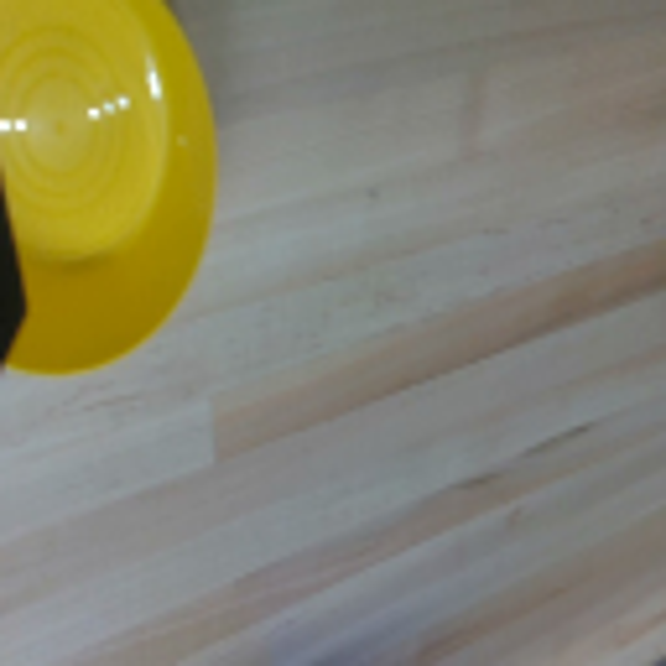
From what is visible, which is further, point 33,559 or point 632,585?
point 632,585

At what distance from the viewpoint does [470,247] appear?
38.4cm

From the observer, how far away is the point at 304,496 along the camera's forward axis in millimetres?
415

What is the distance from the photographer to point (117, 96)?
0.293m

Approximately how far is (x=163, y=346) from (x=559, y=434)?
0.300 m

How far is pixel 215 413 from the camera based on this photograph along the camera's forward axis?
0.369m

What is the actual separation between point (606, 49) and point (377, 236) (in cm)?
15.0

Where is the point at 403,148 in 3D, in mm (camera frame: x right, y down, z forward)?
(37, -74, 345)

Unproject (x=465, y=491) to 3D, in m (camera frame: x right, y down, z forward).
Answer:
(0.096, 0.088, 0.470)

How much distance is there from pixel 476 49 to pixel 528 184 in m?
0.075

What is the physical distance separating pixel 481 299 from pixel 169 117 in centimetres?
20.6

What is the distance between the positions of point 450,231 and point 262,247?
11.1cm

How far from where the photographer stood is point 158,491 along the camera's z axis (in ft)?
1.224

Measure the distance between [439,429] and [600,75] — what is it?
7.46 inches

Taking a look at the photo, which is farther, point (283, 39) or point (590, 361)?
point (590, 361)

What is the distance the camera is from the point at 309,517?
0.424 m

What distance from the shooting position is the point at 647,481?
1.829ft

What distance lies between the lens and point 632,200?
1.366ft

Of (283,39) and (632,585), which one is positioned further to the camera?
(632,585)

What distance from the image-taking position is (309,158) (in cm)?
33.5

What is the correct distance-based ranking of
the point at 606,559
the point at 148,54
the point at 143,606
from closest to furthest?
the point at 148,54 < the point at 143,606 < the point at 606,559

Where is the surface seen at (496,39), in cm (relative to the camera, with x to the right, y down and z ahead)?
(8.5, -11.5, 34.0)

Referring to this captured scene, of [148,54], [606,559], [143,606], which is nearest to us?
[148,54]
